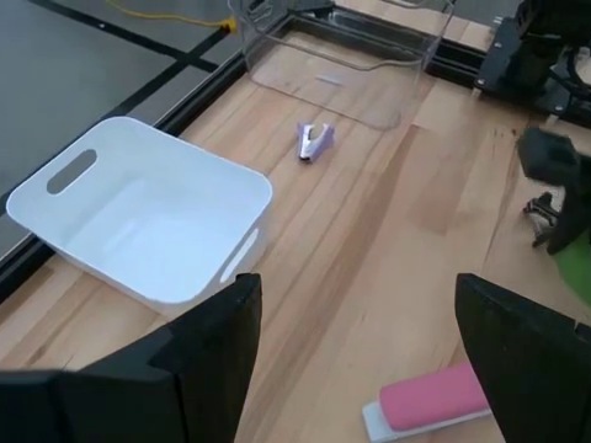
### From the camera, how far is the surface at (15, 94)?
1881 mm

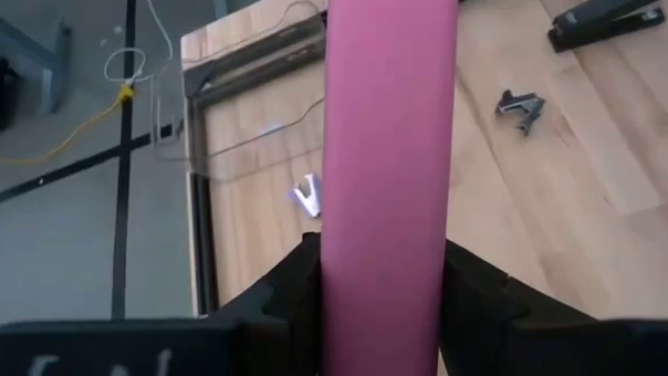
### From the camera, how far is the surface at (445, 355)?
86 mm

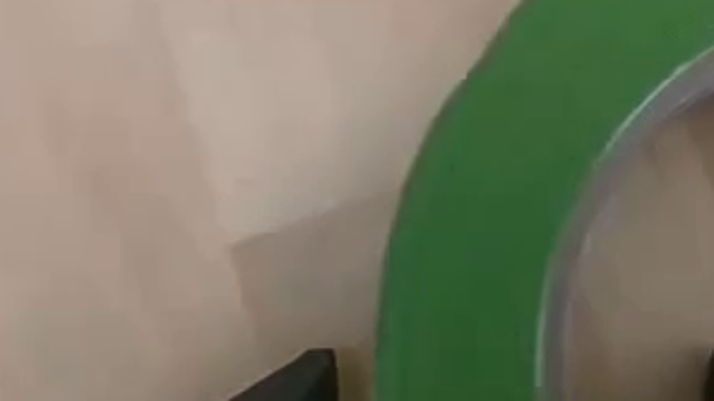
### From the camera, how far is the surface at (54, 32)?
124 mm

